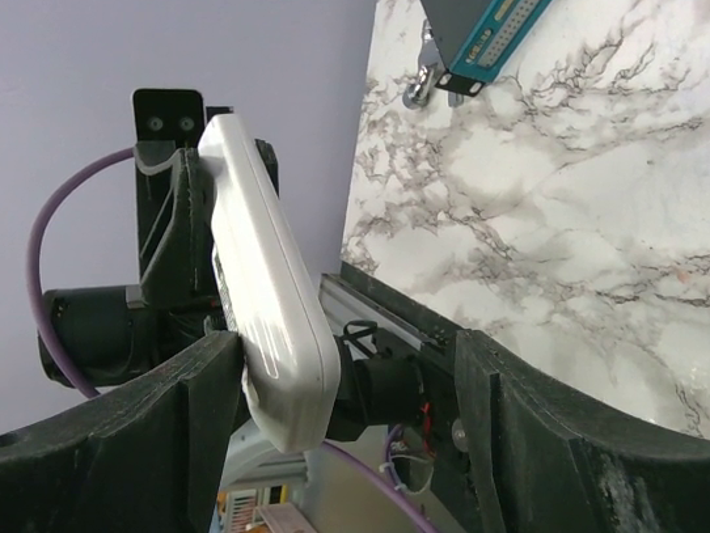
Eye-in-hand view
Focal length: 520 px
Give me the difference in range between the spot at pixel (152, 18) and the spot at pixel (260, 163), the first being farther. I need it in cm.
41.5cm.

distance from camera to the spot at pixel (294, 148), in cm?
69.4cm.

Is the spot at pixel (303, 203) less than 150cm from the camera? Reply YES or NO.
YES.

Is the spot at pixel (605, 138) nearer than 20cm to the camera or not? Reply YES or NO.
NO.

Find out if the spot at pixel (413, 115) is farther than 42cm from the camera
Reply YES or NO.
YES.

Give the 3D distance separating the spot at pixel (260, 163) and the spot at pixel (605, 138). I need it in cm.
24.3cm.

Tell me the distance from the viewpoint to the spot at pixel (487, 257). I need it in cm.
42.3cm.

